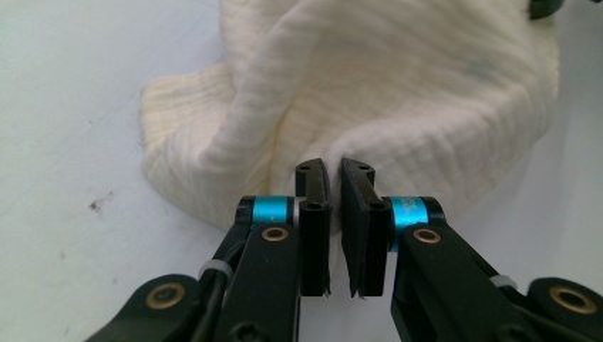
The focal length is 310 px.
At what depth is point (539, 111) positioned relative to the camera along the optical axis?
0.424 ft

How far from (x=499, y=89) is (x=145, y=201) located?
17.6 centimetres

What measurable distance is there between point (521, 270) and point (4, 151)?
29.1 cm

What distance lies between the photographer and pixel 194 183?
14.7 centimetres

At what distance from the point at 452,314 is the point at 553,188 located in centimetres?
16.7

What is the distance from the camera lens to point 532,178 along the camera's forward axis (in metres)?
0.173

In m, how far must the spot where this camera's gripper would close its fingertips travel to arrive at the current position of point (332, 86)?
0.049

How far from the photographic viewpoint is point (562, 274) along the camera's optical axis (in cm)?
14.9

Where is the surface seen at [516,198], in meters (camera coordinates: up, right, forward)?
(-0.015, 0.118, 0.167)

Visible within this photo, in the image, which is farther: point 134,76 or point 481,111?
point 134,76

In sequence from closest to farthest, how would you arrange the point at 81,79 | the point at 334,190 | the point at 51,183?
the point at 334,190, the point at 51,183, the point at 81,79

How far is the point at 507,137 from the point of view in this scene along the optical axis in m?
0.131

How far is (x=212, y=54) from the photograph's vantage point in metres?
0.218

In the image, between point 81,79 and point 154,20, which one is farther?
point 154,20

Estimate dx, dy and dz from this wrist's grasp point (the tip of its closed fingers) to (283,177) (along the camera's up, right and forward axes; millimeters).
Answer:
(5, -18, 26)

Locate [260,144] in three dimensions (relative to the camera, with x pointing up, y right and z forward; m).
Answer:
(0.011, -0.017, 0.131)

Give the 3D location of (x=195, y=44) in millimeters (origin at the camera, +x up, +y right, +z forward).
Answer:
(92, -77, 224)

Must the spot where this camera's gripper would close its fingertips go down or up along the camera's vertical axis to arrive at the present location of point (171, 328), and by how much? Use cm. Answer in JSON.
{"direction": "down", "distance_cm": 1.7}

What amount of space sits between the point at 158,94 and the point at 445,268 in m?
0.194

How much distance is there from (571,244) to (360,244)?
144mm

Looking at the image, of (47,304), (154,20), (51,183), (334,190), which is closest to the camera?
(334,190)

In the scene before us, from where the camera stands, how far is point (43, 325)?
0.454ft

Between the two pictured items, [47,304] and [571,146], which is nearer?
[47,304]

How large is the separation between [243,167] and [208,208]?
0.115 ft

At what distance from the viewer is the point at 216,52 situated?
0.721ft

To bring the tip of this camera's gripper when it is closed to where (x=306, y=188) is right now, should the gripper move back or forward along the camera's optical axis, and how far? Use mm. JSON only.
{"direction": "back", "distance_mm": 25}

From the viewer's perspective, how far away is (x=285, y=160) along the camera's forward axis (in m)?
0.138
